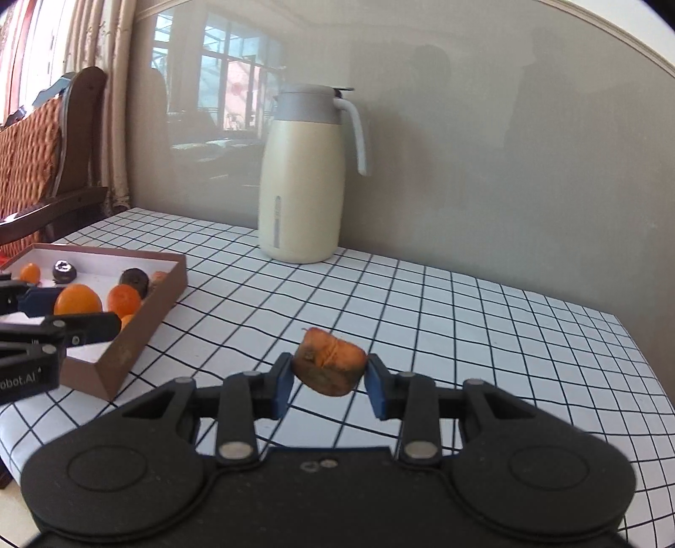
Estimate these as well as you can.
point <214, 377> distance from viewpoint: 26.3 cm
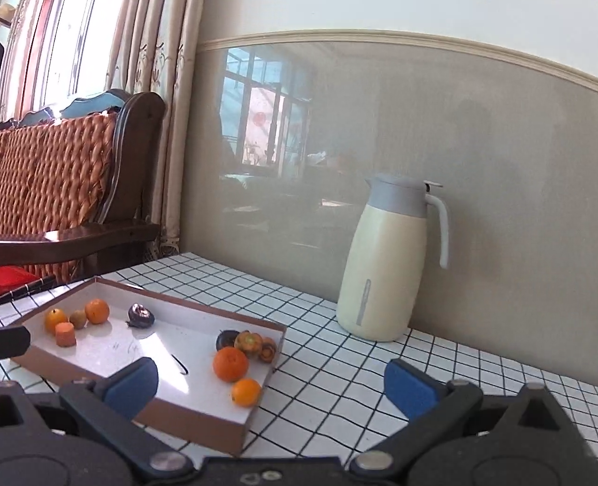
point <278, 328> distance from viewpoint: 47.6 cm
